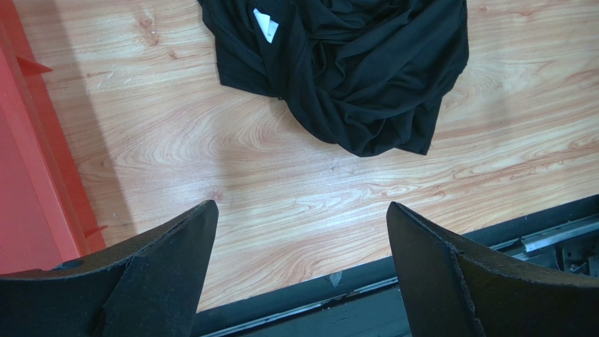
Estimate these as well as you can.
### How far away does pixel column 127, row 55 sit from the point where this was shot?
28.2 cm

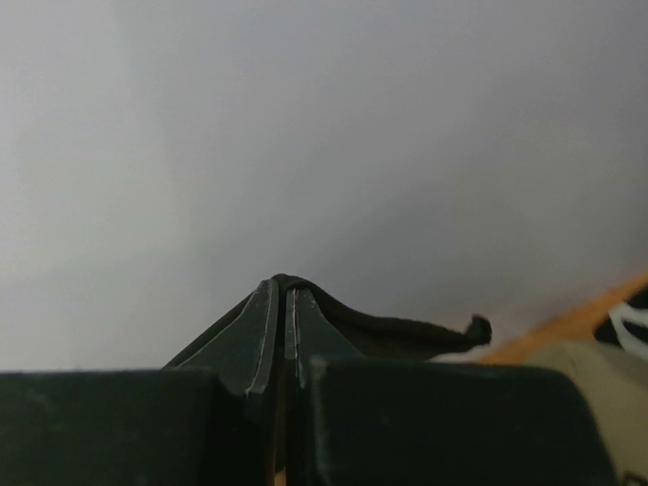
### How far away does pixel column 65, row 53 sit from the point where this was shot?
34.1 cm

